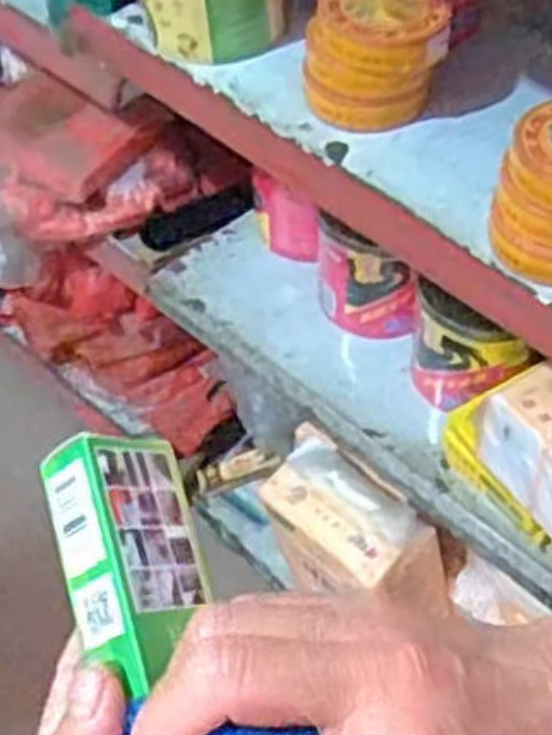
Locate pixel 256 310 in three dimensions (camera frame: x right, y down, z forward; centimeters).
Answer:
(-2.0, -6.5, 121.6)

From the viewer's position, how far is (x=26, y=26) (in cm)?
117.1

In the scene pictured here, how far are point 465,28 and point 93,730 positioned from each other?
0.768 metres

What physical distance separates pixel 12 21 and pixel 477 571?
815mm

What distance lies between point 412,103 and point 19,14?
52.0 cm

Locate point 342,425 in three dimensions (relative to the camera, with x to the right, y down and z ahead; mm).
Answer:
(74, 65, 1107)

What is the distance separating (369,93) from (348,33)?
5.1 cm

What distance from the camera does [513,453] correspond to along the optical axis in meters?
0.907

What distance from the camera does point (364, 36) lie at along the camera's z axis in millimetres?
820

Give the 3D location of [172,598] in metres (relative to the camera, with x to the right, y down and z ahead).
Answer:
(-0.031, 0.071, 0.314)

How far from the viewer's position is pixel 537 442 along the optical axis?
34.08 inches

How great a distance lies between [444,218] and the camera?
2.657 ft

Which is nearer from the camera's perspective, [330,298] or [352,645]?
[352,645]

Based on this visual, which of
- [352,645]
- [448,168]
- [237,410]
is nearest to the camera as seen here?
[352,645]

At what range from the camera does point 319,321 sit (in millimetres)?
1218

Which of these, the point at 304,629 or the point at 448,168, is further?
the point at 448,168

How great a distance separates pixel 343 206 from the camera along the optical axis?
84.1 centimetres

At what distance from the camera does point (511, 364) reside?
39.47 inches

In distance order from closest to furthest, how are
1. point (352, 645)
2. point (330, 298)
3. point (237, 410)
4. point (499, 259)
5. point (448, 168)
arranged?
point (352, 645) < point (499, 259) < point (448, 168) < point (330, 298) < point (237, 410)

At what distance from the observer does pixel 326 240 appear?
111.4 centimetres

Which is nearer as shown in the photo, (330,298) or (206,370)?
(330,298)

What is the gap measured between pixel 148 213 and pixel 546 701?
1.105 m

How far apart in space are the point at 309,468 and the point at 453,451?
248 millimetres
